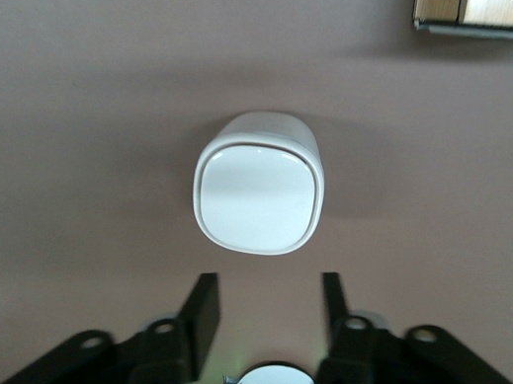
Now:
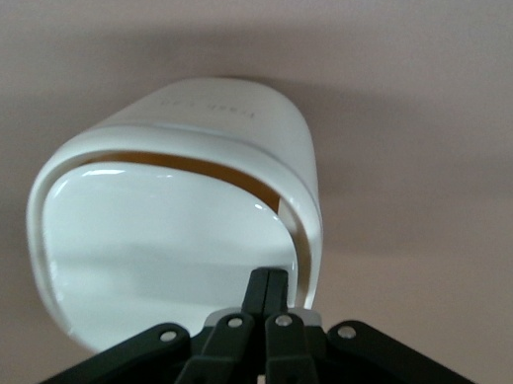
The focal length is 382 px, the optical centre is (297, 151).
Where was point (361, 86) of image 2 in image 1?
[344, 117]
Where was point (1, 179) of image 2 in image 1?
[131, 166]
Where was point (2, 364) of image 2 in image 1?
[105, 296]
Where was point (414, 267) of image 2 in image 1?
[376, 225]
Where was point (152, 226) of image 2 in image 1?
[254, 173]
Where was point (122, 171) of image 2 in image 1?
[245, 148]
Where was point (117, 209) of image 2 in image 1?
[240, 165]
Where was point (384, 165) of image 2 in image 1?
[357, 161]
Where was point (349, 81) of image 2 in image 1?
[337, 114]
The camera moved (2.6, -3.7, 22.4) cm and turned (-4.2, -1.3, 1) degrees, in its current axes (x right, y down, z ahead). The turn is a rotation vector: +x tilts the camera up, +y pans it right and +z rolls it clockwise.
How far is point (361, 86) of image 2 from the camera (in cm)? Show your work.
Match in image 1: (344, 117)
Lens distortion: small
Without the rotation = (344, 117) rotated by (4.2, 1.3, -1) degrees = (352, 87)
Disparity in x = 352 - 361 = -9 px, too small to triangulate
Depth ≈ 27.1 cm
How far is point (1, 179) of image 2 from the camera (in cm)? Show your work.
Match in image 1: (131, 166)
Lens distortion: small
Without the rotation = (131, 166) rotated by (4.2, 1.3, -1) degrees = (141, 141)
Disparity in x = 141 - 1 = 140 px
Pixels from centre = 141 - 297 = -156 px
Depth = (focal length * move right - pixels from centre * move ahead) / disparity = (382 * 2.6 - (-156) * 22.4) / 140 = (993.2 - (-3494.4)) / 140 = 4487.6 / 140 = 32.1 cm
